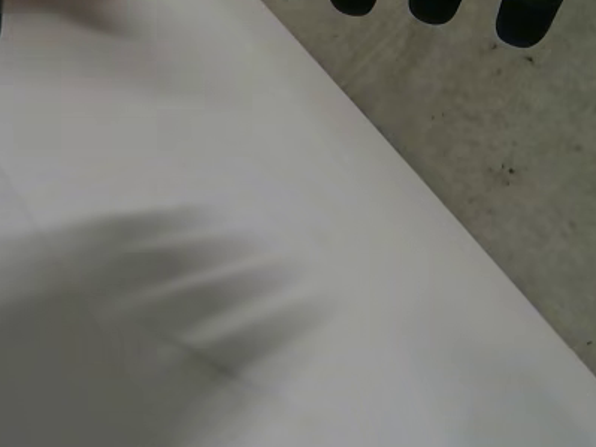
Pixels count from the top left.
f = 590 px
1. I want to know how far pixel 203,355 is from the camera. Report lengths in centimetres. No need to be exact. Answer in a sentence.
Pixel 203,355 has a depth from the camera of 22 centimetres.
2. Need depth of pixel 103,431 from the camera. Report lengths in centimetres. No need to be exact. Answer in a sentence.
From where the picture was taken, pixel 103,431 is about 17 centimetres away.
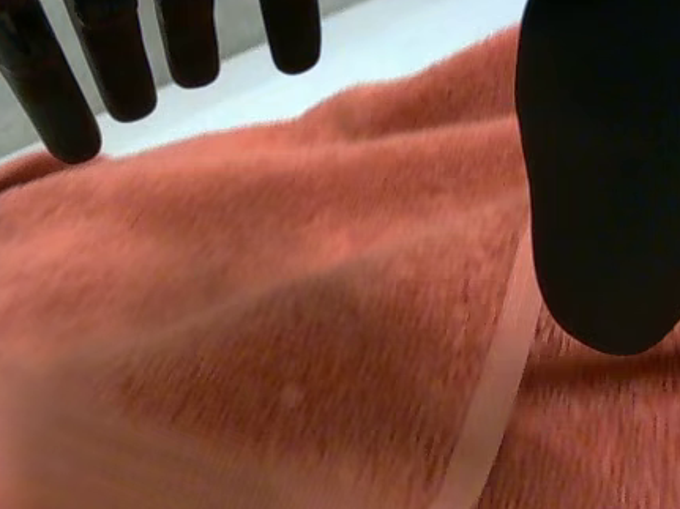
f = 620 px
3. I want to know how far pixel 332,57 is from the camera. Report lengths in centimetres. No need to be exact. Answer in a sentence.
Pixel 332,57 has a depth from the camera of 52 centimetres.
4. Need depth of pixel 464,14 from the camera. Report lengths in centimetres. No need to be exact. Answer in a sentence.
From where the picture was taken, pixel 464,14 is about 53 centimetres away.
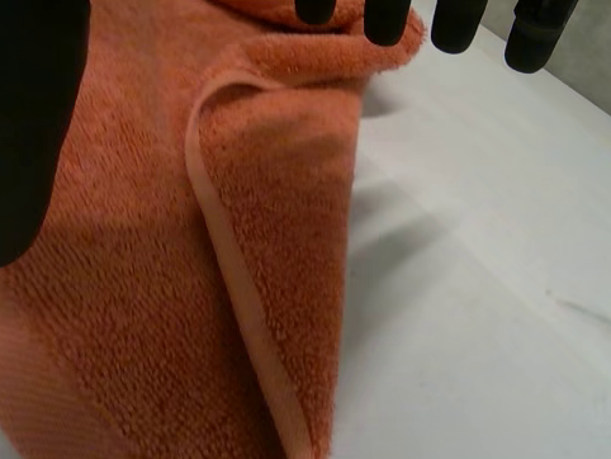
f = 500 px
5. I want to know how far pixel 609,420 is from the camera. Report lengths in centimetres. No need to be exact. Answer in a sentence.
Pixel 609,420 has a depth from the camera of 19 centimetres.
6. Need depth of pixel 189,373 from the camera. Report lengths in centimetres. No need to be exact. Answer in a sentence.
From where the picture was taken, pixel 189,373 is about 13 centimetres away.
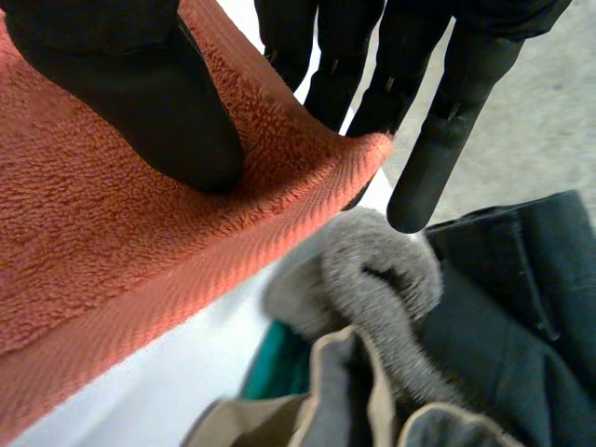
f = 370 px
7. I want to know how far pixel 529,65 is from the camera. Report lengths in centimetres. No need to be exact. Answer in a sentence.
Pixel 529,65 has a depth from the camera of 46 centimetres.
8. Need depth of pixel 432,87 from the camera. Report lengths in centimetres. No need to be exact. Answer in a sentence.
From where the picture was taken, pixel 432,87 is about 52 centimetres away.
